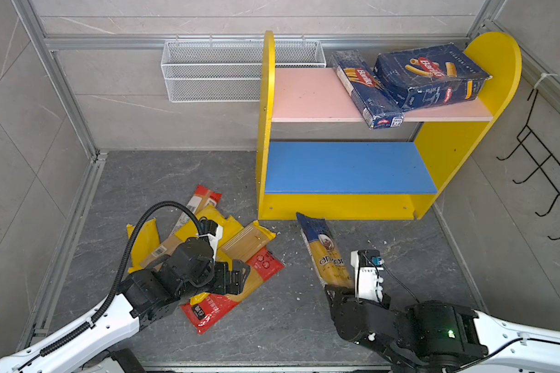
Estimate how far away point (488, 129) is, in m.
0.760
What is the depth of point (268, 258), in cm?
92.8
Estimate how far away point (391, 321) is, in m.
0.479
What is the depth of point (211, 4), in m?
0.862
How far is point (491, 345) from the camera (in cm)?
44.0
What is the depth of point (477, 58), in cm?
77.3
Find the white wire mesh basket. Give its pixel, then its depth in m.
(216, 75), 0.898 m
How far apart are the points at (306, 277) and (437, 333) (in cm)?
48.8
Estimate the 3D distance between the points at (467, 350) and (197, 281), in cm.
40.5
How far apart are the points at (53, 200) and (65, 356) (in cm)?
68.8
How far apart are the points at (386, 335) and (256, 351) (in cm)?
42.6
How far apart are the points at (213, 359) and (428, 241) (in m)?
0.701
